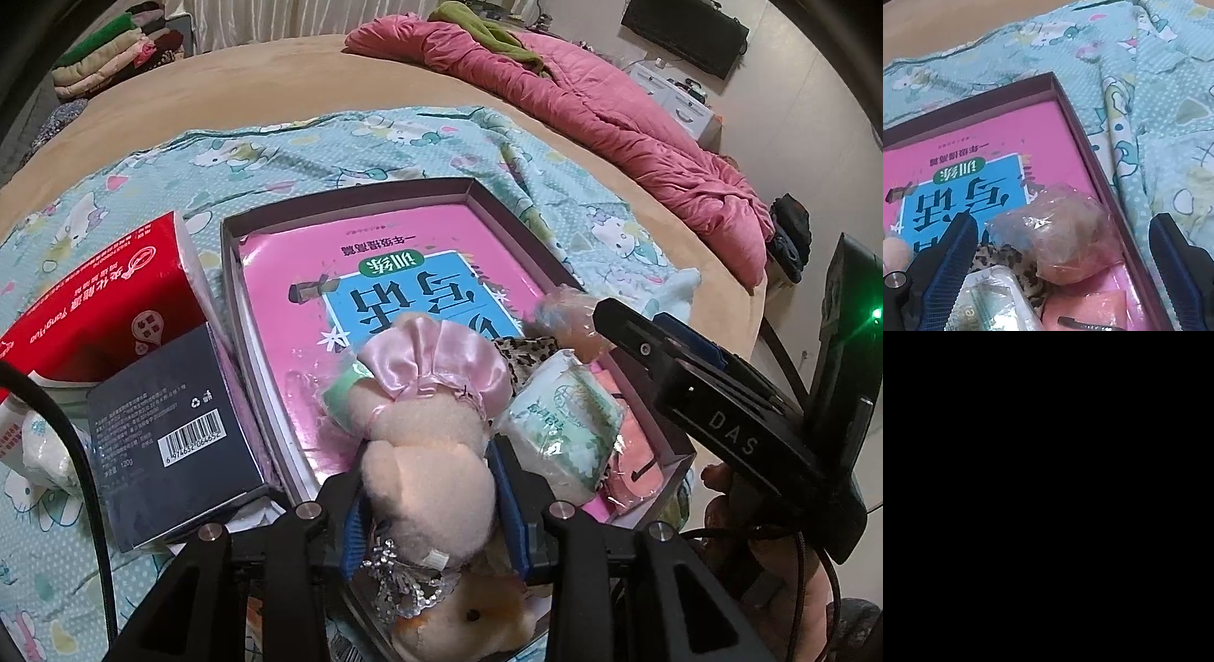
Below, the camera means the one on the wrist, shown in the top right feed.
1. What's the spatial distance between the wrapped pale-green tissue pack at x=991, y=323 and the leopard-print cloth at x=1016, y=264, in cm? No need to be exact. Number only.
4
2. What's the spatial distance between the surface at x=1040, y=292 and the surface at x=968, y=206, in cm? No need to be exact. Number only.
10
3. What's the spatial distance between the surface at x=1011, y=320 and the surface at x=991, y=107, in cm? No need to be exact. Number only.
22
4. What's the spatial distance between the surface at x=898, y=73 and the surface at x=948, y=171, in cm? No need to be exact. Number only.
34
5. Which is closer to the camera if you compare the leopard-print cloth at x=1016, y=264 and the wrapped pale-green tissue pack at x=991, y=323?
wrapped pale-green tissue pack
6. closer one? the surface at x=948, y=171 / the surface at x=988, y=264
surface at x=988, y=264
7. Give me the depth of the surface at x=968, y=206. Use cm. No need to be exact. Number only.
23
